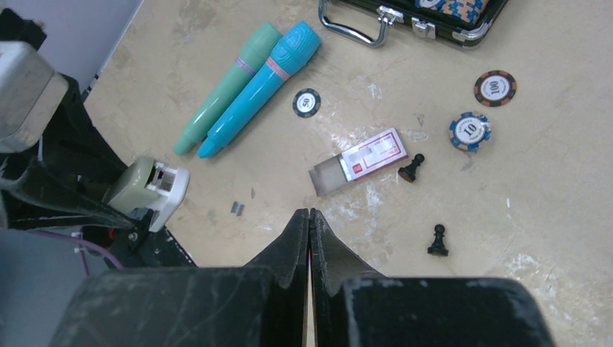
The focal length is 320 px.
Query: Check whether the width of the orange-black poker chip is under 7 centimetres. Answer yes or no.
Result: Yes.
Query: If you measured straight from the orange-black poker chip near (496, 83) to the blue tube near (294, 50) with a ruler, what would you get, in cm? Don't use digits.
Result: Twenty-three centimetres.
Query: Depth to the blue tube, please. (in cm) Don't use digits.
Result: Thirty-nine centimetres.
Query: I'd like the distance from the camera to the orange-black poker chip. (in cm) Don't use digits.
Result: Thirty-three centimetres.
